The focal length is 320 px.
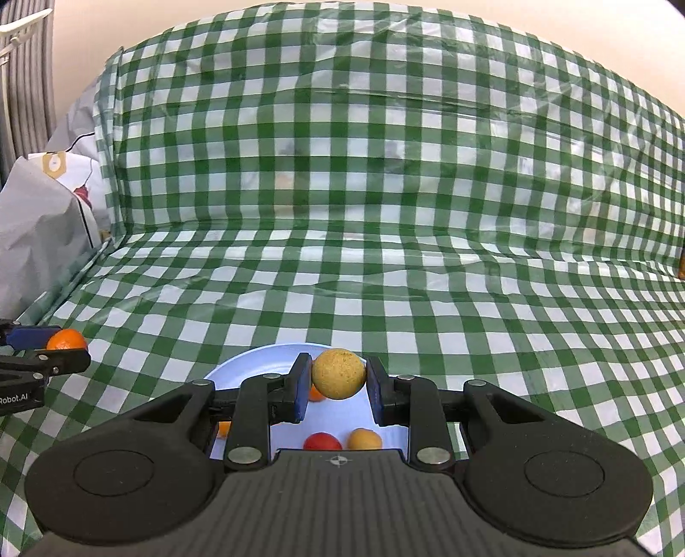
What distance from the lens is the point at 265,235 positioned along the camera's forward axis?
0.529m

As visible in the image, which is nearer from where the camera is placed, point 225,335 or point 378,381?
point 378,381

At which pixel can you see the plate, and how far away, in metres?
(257, 364), 0.304 metres

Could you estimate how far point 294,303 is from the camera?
0.398 m

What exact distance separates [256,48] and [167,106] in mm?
192

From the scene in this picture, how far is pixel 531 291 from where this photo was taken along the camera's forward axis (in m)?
0.429

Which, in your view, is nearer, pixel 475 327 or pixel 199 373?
pixel 199 373

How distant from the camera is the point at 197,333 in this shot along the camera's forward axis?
1.161 feet

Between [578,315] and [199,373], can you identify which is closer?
[199,373]

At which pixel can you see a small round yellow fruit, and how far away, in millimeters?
(338,373), 133 millimeters

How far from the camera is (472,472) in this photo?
0.049 m

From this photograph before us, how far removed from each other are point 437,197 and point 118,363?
53.7cm

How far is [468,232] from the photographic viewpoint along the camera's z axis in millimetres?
539

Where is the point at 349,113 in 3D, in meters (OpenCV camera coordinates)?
(0.016, -0.283, 0.467)

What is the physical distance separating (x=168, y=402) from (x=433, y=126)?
53.5cm

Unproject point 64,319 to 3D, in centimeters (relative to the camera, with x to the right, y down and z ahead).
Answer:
(-39.9, 4.7, 33.6)

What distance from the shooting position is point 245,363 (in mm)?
298

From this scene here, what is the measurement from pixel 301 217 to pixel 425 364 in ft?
1.110

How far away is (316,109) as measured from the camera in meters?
0.462
